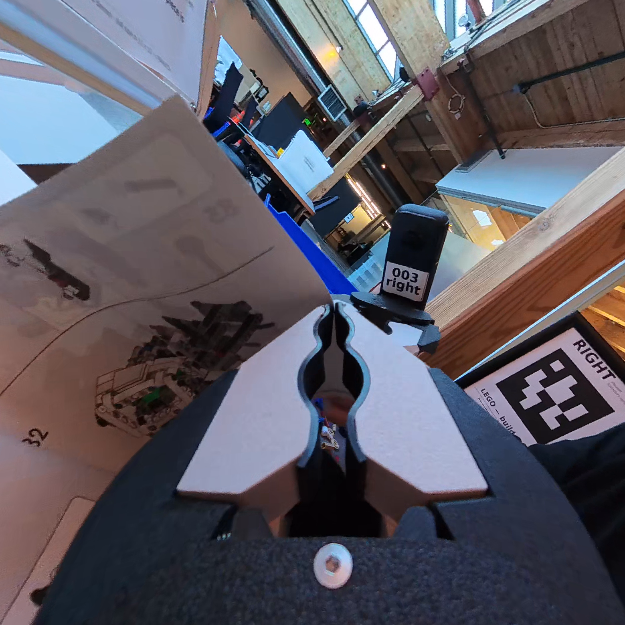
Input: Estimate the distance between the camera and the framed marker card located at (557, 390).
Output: About 62 centimeters.
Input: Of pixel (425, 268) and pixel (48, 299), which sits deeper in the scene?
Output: Pixel (425, 268).
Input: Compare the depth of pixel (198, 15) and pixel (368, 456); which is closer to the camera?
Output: Pixel (368, 456).
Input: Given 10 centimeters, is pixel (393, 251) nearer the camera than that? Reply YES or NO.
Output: NO.
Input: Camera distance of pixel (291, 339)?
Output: About 11 centimeters.
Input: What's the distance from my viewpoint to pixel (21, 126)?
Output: About 33 centimeters.
